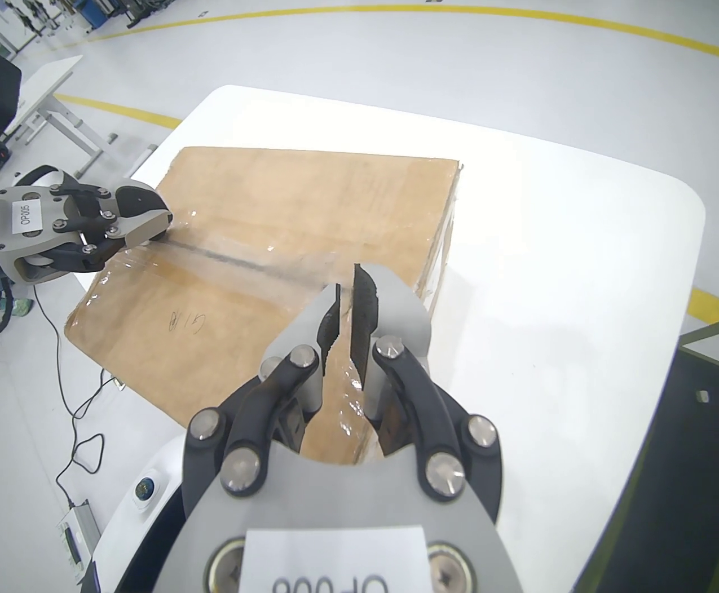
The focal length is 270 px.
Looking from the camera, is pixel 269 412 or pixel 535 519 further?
pixel 535 519

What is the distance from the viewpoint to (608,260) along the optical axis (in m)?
0.296

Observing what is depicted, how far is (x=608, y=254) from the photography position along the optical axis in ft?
0.976

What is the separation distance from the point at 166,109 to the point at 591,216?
2.756 metres

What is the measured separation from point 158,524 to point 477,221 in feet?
2.863

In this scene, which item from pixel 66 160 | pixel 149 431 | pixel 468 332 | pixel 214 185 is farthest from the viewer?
pixel 66 160

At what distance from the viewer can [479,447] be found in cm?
6.7

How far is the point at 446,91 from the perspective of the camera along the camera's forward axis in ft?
4.275

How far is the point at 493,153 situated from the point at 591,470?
1.288 feet

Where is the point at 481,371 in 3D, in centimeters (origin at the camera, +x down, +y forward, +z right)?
(7.9, 29.1, 12.8)

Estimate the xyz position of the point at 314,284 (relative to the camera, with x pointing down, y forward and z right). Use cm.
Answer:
(-0.8, 18.7, -3.2)

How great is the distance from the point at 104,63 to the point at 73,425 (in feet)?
14.221

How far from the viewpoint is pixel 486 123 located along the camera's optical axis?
1177 mm

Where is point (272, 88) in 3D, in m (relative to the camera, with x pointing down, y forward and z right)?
(-1.382, 1.678, -0.583)

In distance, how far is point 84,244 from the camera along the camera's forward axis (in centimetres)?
18.0

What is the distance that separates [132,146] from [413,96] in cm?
200.9

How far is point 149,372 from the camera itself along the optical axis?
0.635 ft

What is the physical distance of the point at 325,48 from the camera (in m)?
1.711

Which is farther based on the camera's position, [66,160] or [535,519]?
[66,160]

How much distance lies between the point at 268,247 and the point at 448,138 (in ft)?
1.175

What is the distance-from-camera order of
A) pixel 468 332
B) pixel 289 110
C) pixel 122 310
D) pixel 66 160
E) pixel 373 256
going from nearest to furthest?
pixel 373 256 < pixel 122 310 < pixel 468 332 < pixel 289 110 < pixel 66 160

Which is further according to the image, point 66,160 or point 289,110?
point 66,160

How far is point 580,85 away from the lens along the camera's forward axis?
1.130 m
